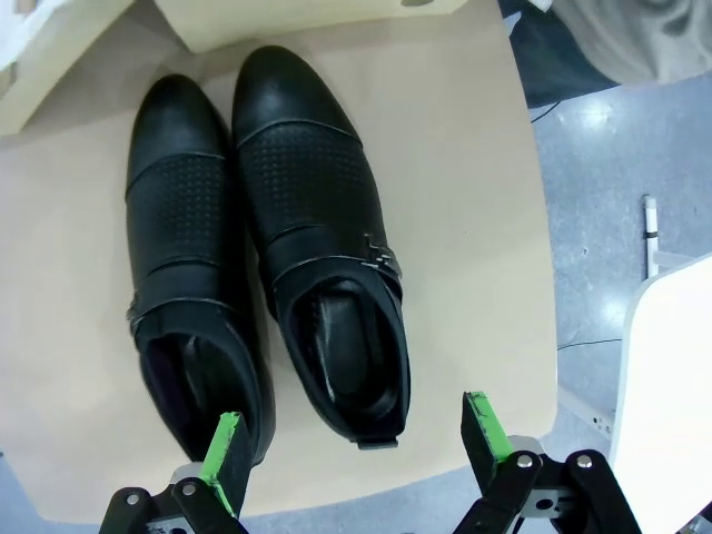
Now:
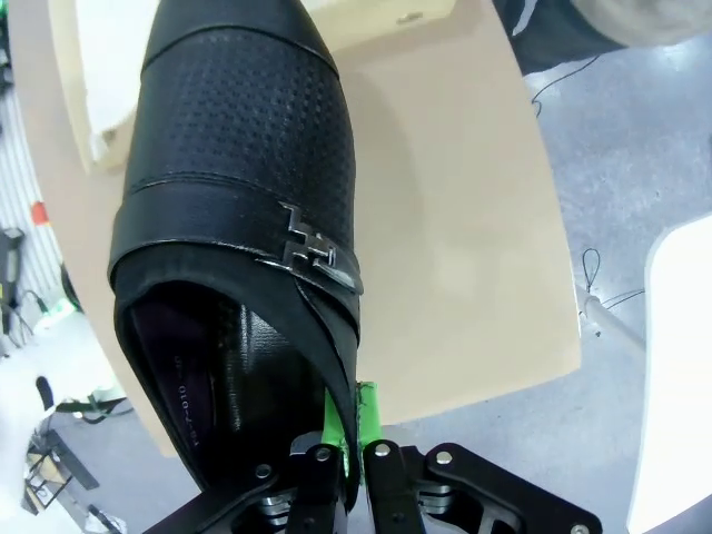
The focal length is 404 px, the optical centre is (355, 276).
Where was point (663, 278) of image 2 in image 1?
[643, 330]
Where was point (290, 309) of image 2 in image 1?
on the gripper
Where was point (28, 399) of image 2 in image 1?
out of view
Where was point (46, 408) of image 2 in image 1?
out of view
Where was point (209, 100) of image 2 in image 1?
moved
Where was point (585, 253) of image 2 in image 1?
hidden
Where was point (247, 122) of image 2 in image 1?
moved
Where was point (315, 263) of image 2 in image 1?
on the gripper
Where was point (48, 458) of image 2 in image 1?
out of view
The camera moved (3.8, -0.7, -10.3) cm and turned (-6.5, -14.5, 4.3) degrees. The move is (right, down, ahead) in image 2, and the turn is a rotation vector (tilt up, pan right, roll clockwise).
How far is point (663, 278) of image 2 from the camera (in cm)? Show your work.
Match in image 1: (643, 330)
Lens distortion: too large to triangulate
Depth by eye ≈ 37.5 cm
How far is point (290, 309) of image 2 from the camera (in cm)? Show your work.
Match in image 1: it moves with the camera, so can't triangulate
Depth by eye ≈ 9.9 cm
